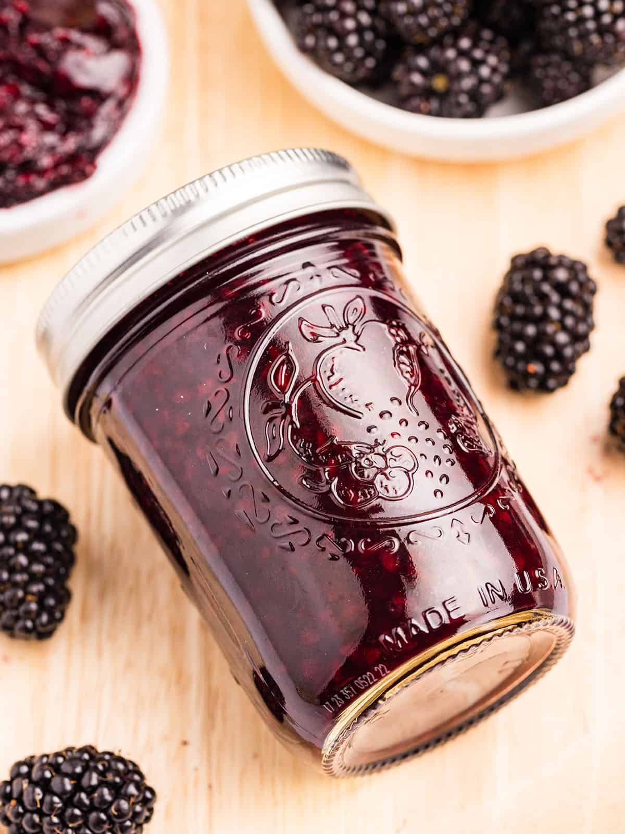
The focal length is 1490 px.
I'm trying to tell which is farther from the camera, the silver metal lid or the point at (x=202, y=92).
1) the silver metal lid 2) the point at (x=202, y=92)
2

I'm trying to tell which is farther from the camera, the fresh blackberry at (x=544, y=320) or the jar of blackberry jam at (x=312, y=461).
1) the fresh blackberry 2) the jar of blackberry jam
1

I'm trying to tell which is farther from the camera, the point at (x=143, y=188) or the jar base.
1) the point at (x=143, y=188) 2) the jar base
1

I'm trying to tell which is farther from the camera, the point at (x=559, y=684) or the point at (x=316, y=460).
1) the point at (x=559, y=684) 2) the point at (x=316, y=460)
1

What's the spatial distance between the jar of blackberry jam at (x=312, y=461) and the point at (x=143, y=188)?
1) 11.5 cm 2) 21.5 cm
1

How much distance lies between the fresh blackberry at (x=544, y=320) and the silver metal lid at (x=184, y=244), point to point?
1) 5.1 cm 2) 28.6 cm 3) 9.0 cm 4) 16.1 cm
3

